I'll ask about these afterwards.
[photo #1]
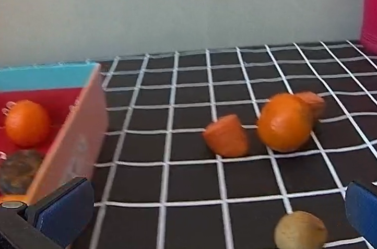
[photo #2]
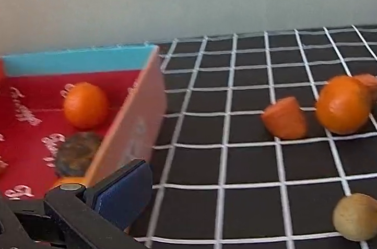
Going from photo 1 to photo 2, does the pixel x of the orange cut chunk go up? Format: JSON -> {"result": "yes"}
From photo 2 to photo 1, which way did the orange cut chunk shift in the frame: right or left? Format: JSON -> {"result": "left"}
